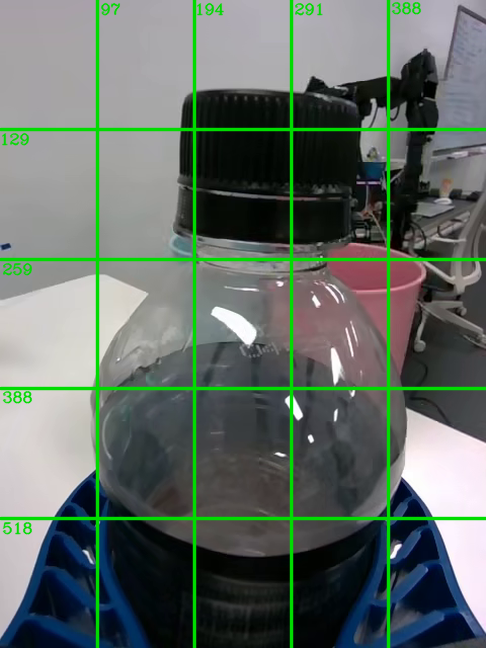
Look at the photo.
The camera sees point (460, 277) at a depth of seven feet.
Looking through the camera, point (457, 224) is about eight feet away.
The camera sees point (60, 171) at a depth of five feet.
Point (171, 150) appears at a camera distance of six feet.
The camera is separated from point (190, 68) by five feet.
